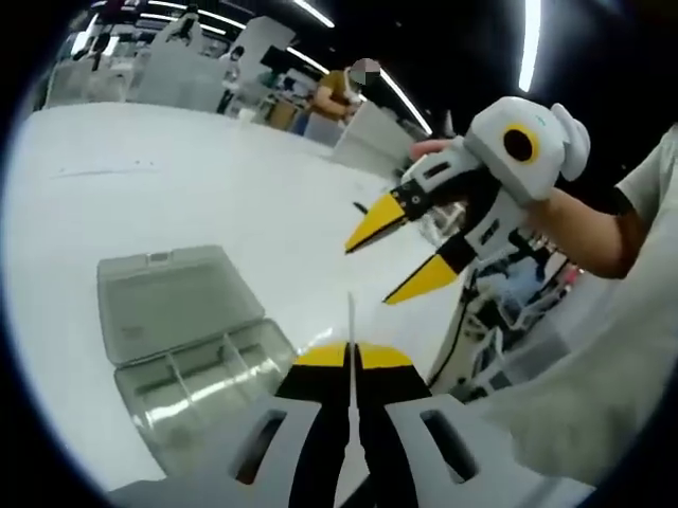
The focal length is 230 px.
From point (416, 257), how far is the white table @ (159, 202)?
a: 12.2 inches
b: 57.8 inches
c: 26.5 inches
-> c
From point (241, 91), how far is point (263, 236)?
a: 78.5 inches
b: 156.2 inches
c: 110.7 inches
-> c
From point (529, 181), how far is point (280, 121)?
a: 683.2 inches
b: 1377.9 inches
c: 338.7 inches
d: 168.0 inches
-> d
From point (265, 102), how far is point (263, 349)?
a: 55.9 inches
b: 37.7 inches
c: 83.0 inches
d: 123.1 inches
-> d
